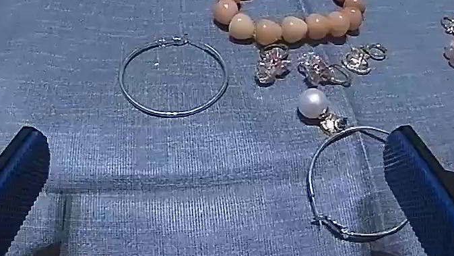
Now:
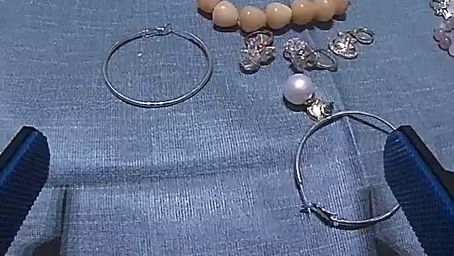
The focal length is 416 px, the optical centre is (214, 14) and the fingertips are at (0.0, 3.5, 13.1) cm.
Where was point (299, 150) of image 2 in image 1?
[312, 164]
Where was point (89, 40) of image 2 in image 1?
[105, 48]
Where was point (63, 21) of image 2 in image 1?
[79, 27]
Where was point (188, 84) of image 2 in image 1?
[204, 95]
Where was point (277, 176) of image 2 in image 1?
[290, 188]
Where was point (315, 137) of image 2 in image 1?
[328, 151]
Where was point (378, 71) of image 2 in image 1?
[390, 87]
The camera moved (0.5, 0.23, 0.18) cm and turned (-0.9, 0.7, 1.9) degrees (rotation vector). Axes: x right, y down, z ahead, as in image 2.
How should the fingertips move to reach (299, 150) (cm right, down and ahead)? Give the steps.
Match in image 1: (312, 164)
Lens distortion: too large to triangulate
Estimated depth ≈ 14.3 cm
Right of the camera ≈ 3.1 cm
Down from the camera ≈ 4.9 cm
From the fingertips = (right, down, depth) − fingertips = (3.1, 4.9, 14.3) − (0.0, 3.5, 13.1) = (3.1, 1.4, 1.2) cm
Would the fingertips close on that exact spot? maybe
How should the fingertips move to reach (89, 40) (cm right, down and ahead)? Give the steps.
Match in image 1: (105, 48)
Lens distortion: small
Without the rotation = (105, 48) rotated by (0.9, -0.7, -1.9) degrees = (101, 45)
Parallax in x = 101 − 89 = 12 px
Pixels from centre = 101 − 214 = -113 px
Depth = (focal length × move right − pixels from centre × move ahead) / parallax = (416 × 0.5 − (-113) × 0.18) / 12 = (208 − (-20.34)) / 12 = 228.34 / 12 = 19.0 cm
Right of the camera ≈ -5.9 cm
Down from the camera ≈ 1.3 cm
From the fingertips = (right, down, depth) − fingertips = (-5.9, 1.3, 19.0) − (0.0, 3.5, 13.1) = (-5.9, -2.2, 5.9) cm
Would the fingertips close on that exact spot? no
